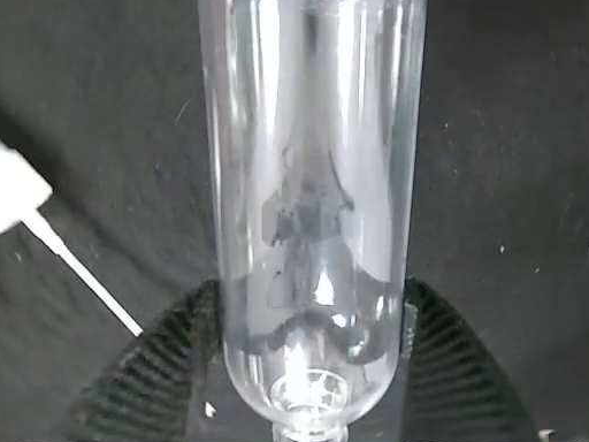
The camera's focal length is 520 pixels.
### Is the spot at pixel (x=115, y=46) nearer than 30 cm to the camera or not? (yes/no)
Yes

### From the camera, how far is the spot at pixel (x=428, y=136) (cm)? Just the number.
16.8

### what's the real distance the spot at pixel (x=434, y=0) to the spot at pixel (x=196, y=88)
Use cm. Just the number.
7.7

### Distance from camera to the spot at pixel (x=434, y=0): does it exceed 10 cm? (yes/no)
Yes

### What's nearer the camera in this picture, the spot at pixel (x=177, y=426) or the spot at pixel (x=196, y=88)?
spot at pixel (x=177, y=426)

